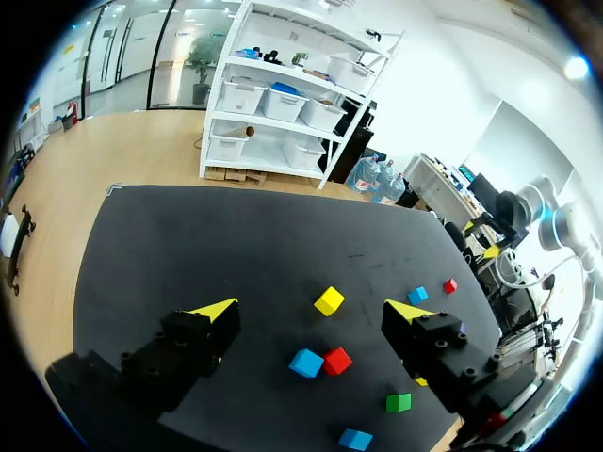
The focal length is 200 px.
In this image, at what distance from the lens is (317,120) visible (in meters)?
1.41

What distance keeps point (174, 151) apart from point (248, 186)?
0.92 meters

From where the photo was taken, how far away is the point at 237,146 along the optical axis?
4.417ft

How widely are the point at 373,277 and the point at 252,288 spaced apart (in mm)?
250

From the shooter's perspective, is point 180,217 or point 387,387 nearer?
point 387,387

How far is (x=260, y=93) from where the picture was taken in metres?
1.08

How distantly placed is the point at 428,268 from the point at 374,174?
1737 mm

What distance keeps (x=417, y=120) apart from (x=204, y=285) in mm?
2712

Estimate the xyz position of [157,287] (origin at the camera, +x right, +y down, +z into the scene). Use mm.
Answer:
(-216, 81, 211)

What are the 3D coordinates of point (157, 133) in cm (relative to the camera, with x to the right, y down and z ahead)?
(-176.5, -112.2, 157.9)

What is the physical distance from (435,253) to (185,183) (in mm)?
1677

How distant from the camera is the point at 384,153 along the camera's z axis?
2310 mm

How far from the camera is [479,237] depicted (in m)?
1.78

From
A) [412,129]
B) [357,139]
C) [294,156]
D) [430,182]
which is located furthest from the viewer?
[430,182]

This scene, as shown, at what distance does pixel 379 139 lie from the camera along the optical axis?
2130mm

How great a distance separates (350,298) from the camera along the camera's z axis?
1.107 ft

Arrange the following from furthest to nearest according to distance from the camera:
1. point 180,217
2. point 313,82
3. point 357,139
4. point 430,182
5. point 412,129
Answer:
point 430,182 > point 412,129 > point 357,139 > point 313,82 > point 180,217

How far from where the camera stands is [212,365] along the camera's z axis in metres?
0.06

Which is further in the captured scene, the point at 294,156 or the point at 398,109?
the point at 398,109

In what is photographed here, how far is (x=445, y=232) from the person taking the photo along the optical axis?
30.55 inches

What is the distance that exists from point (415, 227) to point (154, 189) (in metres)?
0.77

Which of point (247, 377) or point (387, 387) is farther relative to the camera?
point (387, 387)

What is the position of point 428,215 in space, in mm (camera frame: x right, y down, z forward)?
(541, -69, 795)
